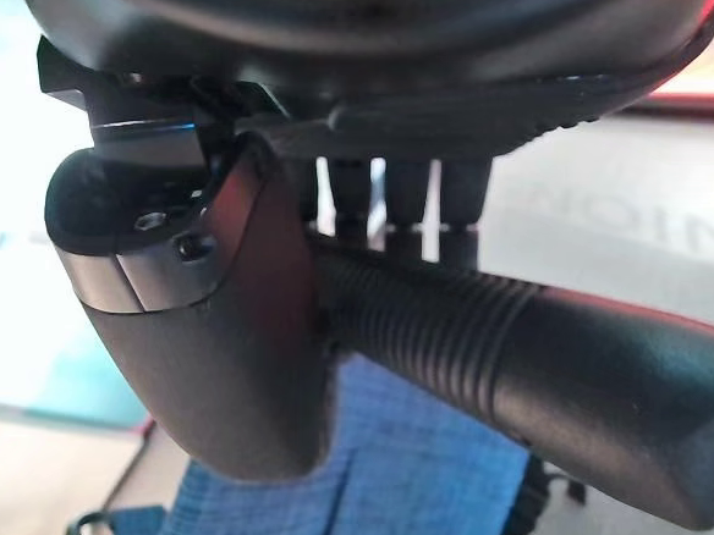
measured depth of the spot at (520,364) ... 6.6 centimetres
measured depth of the spot at (465,260) ... 11.5 centimetres
farther one between the spot at (471,246) and the spot at (261,448) ... The spot at (471,246)
Euclidean the spot at (465,260)–the spot at (577,60) ... 7.0 centimetres
closest between the spot at (212,413) and the spot at (577,60) ... The spot at (577,60)
depth reading for the spot at (209,419) ... 7.6 centimetres
range the spot at (520,364) to the spot at (209,419) ... 6.3 centimetres
